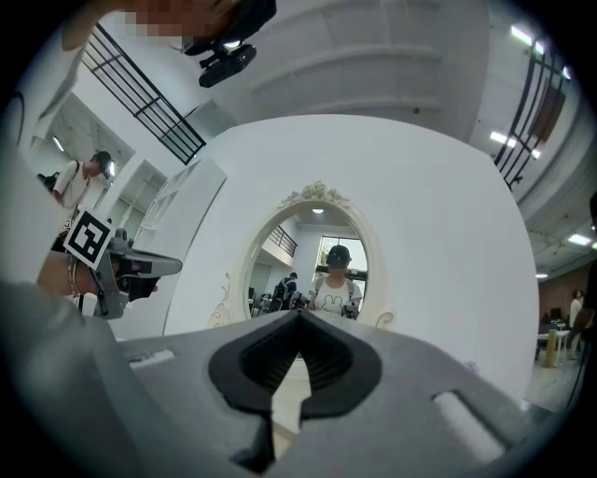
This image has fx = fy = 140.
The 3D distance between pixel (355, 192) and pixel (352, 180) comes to 3.0 in.
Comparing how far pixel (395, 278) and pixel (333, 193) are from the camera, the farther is pixel (333, 193).
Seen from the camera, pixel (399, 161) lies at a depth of 20.9 in.
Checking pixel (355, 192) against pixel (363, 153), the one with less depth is pixel (355, 192).
